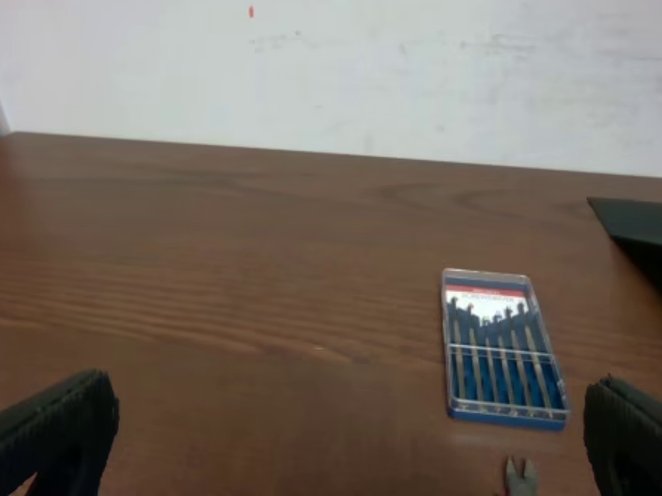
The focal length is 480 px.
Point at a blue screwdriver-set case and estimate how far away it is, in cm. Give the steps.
Location: (505, 350)
Edge pixels: (445, 352), (550, 346)
Size in pixels = sqrt((550 - 445)^2 + (352 - 346)^2) = 105 px
Physical size: about 7.1 cm
Depth = focal length * physical size / size in pixels = 480 * 7.1 / 105 = 32.5 cm
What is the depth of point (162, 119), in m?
0.629
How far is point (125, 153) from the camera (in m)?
0.621
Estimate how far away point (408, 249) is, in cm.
44.2
